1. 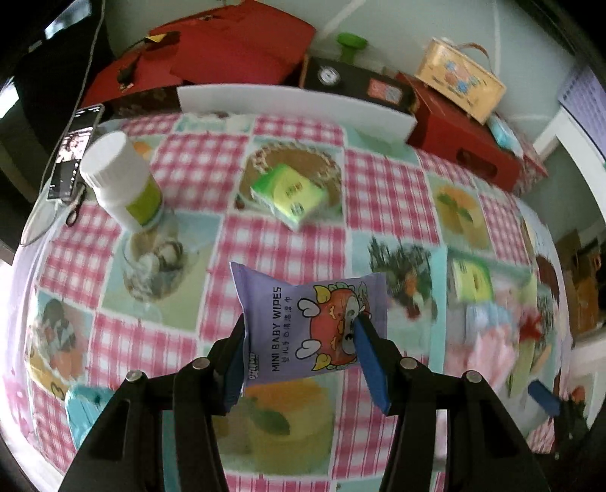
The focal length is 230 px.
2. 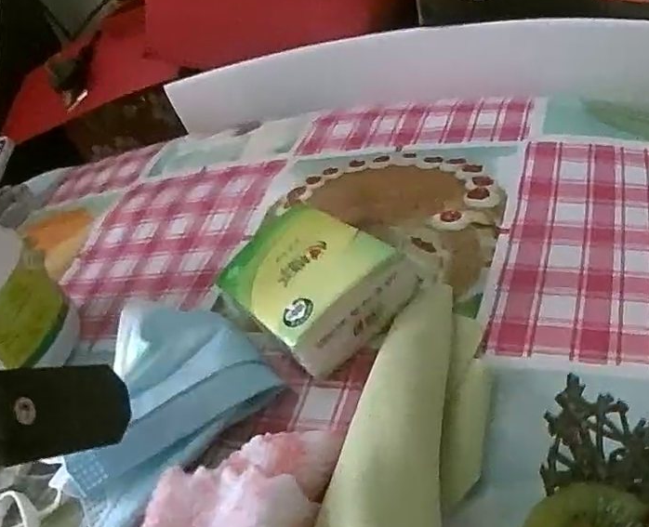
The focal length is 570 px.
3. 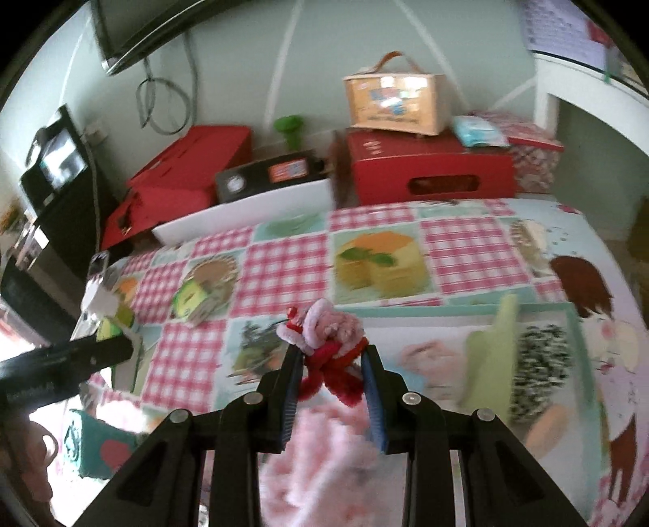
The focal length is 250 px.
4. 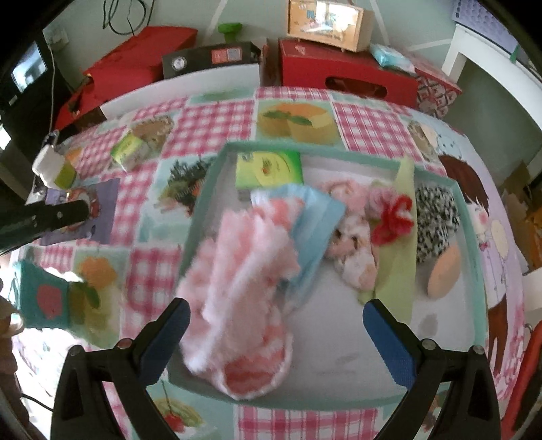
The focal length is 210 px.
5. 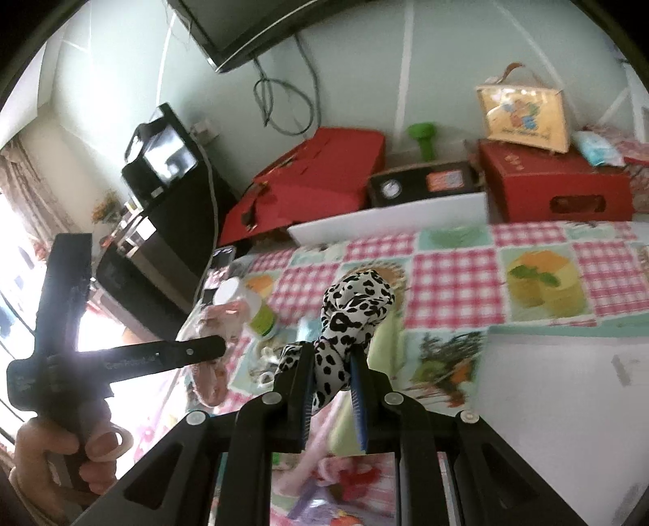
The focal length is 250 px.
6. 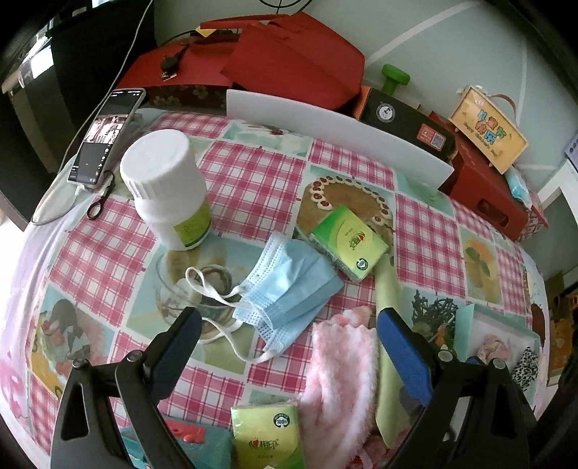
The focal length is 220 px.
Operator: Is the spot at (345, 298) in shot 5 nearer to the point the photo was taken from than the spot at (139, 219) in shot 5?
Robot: yes
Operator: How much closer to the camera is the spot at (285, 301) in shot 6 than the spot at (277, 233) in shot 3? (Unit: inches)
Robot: 7.7 inches
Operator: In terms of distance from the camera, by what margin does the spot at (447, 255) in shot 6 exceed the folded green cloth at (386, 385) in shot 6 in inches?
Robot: 4.3 inches
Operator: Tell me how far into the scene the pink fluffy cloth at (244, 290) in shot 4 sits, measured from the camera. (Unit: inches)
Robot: 4.5 inches
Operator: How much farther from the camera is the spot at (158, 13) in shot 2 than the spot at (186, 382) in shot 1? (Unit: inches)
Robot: 13.3 inches
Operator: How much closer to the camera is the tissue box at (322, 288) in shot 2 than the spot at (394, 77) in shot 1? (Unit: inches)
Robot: 10.0 inches
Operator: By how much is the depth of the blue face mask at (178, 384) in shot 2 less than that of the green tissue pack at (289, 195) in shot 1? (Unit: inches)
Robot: 1.1 inches
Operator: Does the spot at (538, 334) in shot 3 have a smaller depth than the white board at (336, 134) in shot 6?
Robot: yes
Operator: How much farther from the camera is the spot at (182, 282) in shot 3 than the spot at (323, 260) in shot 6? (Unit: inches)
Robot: 6.1 inches
